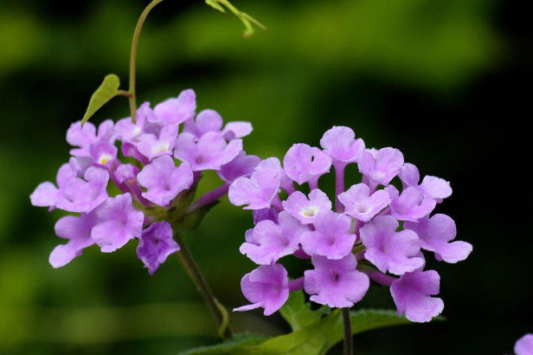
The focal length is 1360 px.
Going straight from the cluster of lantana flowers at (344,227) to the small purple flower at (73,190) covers 4 centimeters.
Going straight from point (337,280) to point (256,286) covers 1 centimeter.
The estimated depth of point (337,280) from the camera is 16 centimeters.
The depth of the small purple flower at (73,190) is 18 centimeters.
